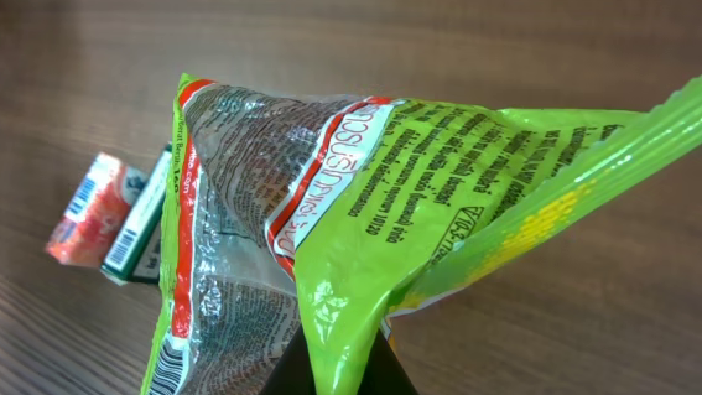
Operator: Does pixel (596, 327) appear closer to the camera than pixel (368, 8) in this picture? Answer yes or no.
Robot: yes
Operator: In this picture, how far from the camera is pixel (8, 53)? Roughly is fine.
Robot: ~417 millimeters
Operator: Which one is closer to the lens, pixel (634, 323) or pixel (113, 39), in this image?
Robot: pixel (634, 323)
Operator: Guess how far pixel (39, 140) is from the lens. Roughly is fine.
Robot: ~361 millimeters
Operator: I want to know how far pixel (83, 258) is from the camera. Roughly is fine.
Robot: ~252 millimeters
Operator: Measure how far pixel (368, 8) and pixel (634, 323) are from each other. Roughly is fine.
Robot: ~261 millimeters
